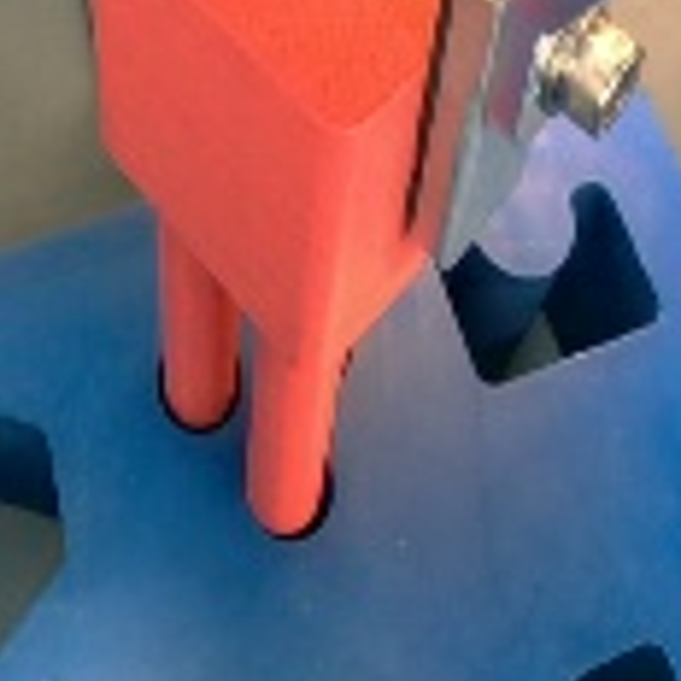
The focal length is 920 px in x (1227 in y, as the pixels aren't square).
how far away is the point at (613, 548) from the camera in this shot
206mm
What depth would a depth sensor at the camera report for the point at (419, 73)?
117mm
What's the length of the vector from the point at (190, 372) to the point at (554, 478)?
82mm
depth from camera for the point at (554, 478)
209mm
